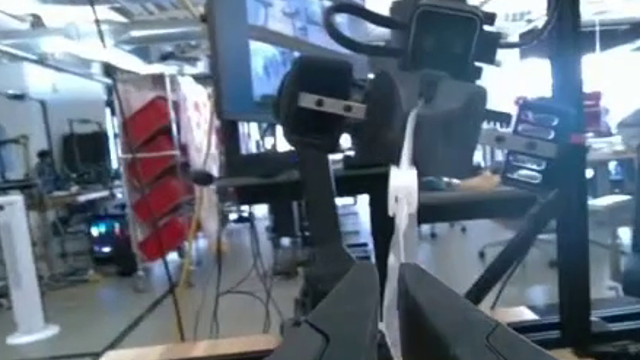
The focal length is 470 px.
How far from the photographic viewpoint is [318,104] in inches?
12.81

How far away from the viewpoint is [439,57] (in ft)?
1.061

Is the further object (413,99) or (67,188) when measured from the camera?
(67,188)

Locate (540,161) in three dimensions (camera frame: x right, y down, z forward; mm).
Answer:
(151, -13, 316)

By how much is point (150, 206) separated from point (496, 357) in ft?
12.801

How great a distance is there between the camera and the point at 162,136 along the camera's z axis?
12.268 feet

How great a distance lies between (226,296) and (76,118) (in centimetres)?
253.6

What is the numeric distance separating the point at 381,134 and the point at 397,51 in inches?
2.76

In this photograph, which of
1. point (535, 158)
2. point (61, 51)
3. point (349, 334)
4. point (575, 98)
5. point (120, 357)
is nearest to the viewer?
point (349, 334)

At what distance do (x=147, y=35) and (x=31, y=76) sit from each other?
1.168 m

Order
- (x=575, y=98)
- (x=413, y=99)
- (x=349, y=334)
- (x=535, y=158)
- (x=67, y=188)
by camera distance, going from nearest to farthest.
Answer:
(x=349, y=334)
(x=413, y=99)
(x=535, y=158)
(x=575, y=98)
(x=67, y=188)

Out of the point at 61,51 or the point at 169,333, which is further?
the point at 61,51

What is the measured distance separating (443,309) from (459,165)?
0.219m

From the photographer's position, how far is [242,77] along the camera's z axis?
101.8 cm

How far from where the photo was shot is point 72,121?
4.610m

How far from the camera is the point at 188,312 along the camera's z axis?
3145mm

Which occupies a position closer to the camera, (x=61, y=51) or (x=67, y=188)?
(x=67, y=188)

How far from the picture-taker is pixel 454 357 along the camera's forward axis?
64mm

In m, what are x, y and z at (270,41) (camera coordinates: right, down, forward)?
(-0.108, -0.307, 1.074)

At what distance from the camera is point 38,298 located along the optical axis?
305.9cm

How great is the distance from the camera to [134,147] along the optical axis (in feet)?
12.154

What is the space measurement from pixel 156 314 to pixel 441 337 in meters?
3.501

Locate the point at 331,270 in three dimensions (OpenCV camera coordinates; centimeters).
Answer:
(1.7, 12.5, 64.9)
